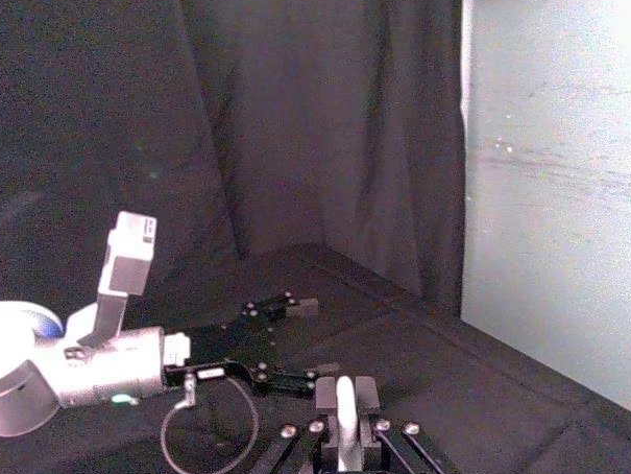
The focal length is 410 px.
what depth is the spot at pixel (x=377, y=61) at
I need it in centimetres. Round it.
78 cm
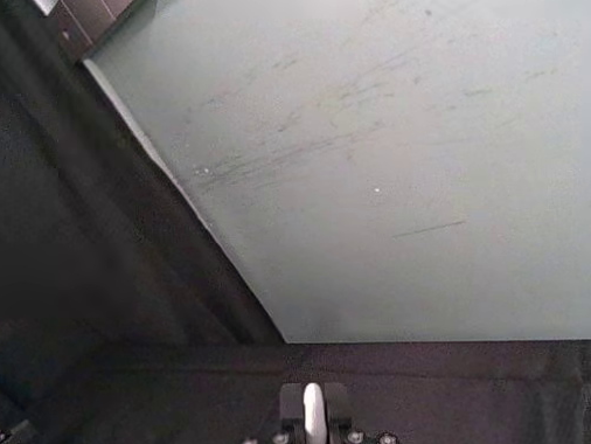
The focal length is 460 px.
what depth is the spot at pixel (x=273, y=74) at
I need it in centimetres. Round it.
71 cm
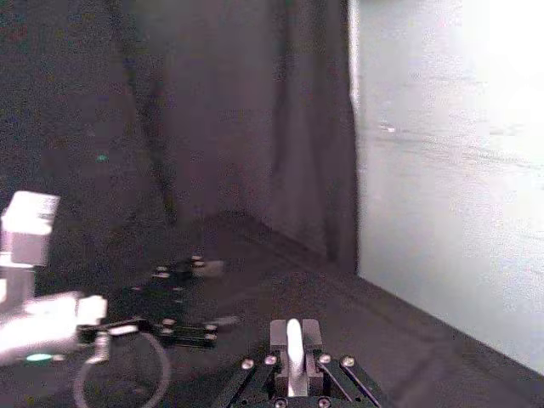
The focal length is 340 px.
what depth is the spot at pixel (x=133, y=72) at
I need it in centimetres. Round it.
67 cm
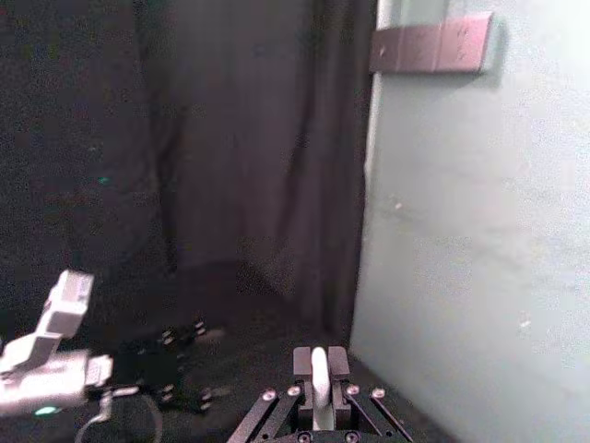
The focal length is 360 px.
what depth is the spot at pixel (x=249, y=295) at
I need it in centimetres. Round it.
79 cm
